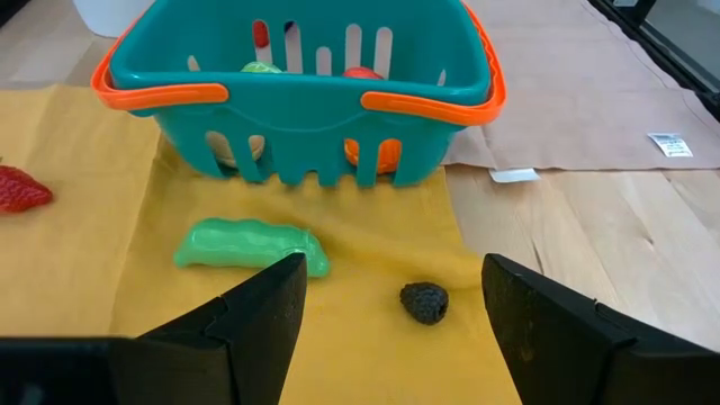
Approach-axis distance from fingertips to the yellow cloth at (374, 359), please. Tell me briefly.
Roughly 6.0 cm ahead of the tips.
Is the green pod at (245, 242) beyond where the jaws end up after a 17 cm advance along their pointing direction?
no
Would the gripper still be short of the strawberry at (26, 195) after advancing 10 cm in the direction it points?
yes
